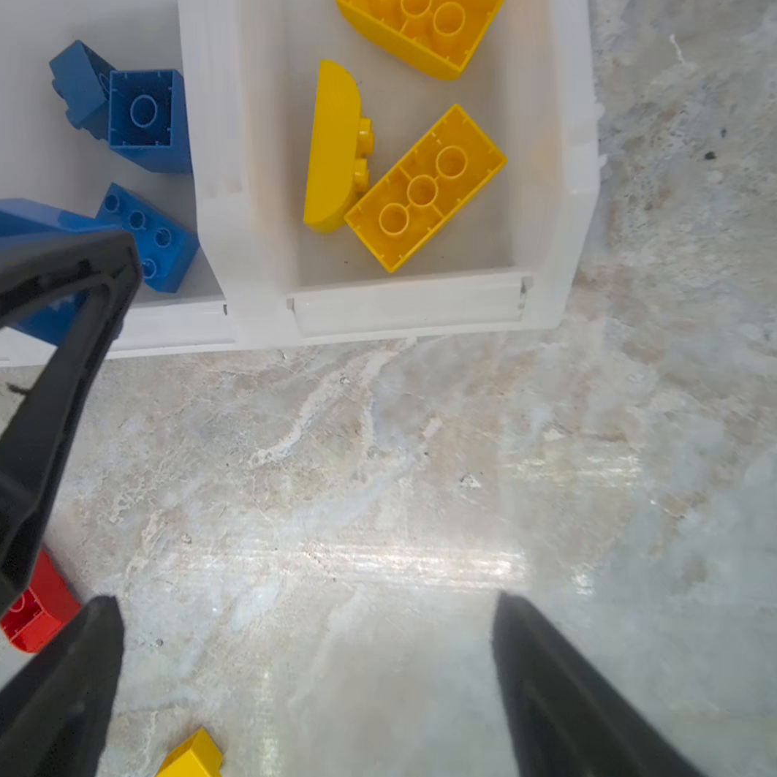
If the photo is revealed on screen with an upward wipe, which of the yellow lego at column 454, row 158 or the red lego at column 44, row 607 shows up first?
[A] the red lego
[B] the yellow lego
A
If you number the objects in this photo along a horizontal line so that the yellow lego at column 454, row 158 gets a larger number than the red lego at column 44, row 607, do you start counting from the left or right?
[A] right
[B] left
B
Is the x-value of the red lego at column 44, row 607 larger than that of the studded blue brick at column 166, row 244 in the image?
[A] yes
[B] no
B
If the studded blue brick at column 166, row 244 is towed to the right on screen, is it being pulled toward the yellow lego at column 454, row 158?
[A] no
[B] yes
B
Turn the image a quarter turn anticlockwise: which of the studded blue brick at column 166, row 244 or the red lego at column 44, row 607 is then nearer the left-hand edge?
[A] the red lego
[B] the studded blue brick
B
